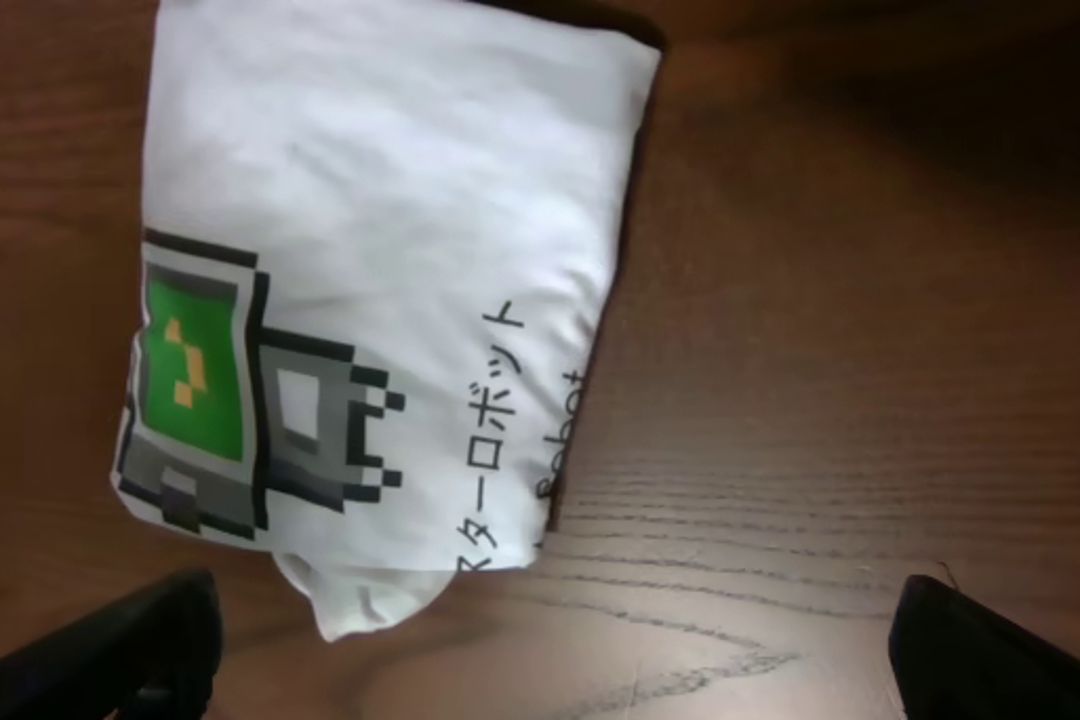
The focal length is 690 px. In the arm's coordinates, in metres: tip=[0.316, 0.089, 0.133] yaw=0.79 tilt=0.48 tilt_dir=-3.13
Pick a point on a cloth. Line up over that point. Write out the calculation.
Cloth: at (390, 135)
Going straight down, the gripper lands at: (710, 441)
Gap right in the image ≈ -0.096 m
Gap up in the image ≈ 0.099 m
Image right, in the arm's axes = (cos(yaw), sin(yaw)) = (cos(0.79), sin(0.79)) = (0.704, 0.710)
Image up, in the arm's axes = (-sin(yaw), cos(yaw)) = (-0.710, 0.704)
Move = gap right × image right + gap up × image up = -0.096 × (0.704, 0.710) + 0.099 × (-0.710, 0.704) = (-0.138, 0.002) m
Target = tip + move = (0.316, 0.089) + (-0.138, 0.002) = (0.178, 0.091) m
Distance to move = √((-0.138)² + 0.002²) = 0.138 m
Lined up already (within 0.02 m)? 0.138 ≥ 0.02, so no
